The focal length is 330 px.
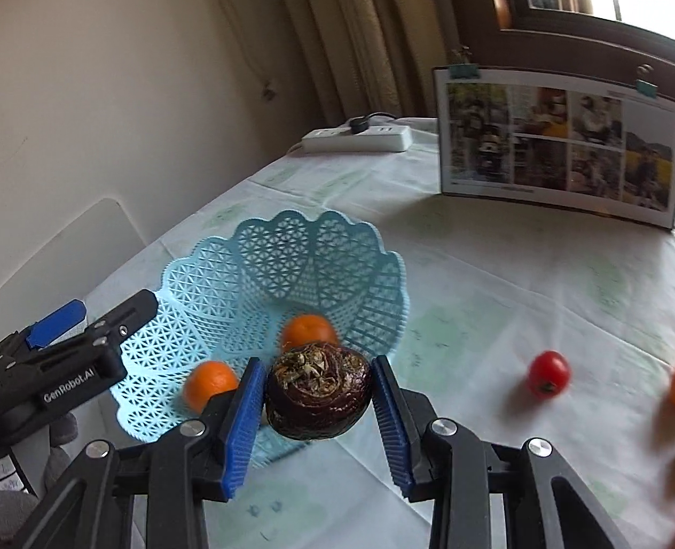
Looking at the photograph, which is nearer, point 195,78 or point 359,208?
point 359,208

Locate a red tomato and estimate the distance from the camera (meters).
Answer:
(548, 373), 0.152 meters

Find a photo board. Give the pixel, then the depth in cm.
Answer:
(559, 143), 25.7 cm

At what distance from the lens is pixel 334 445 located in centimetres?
17.6

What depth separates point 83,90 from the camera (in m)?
0.461

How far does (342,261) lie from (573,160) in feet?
0.855

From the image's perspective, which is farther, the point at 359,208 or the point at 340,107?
the point at 340,107

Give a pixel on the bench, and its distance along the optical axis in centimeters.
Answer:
(508, 303), 22.0 centimeters

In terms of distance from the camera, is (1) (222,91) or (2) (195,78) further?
(1) (222,91)

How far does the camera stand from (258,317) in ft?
0.876

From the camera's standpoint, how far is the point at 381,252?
218 mm

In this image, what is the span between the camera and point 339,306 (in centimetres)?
24.8

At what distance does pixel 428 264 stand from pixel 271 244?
0.453 feet

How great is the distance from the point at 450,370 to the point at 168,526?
0.612 feet

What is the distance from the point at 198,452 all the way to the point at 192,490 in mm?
15

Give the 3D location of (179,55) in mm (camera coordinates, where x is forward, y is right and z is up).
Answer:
(575, -359, 517)

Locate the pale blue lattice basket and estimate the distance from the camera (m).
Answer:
(268, 271), 0.286 m

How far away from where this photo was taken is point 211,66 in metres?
0.636

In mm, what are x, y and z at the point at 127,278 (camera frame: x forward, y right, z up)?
(388, -291, -4)

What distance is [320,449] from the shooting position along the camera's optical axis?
175 millimetres

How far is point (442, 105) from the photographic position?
30.4cm
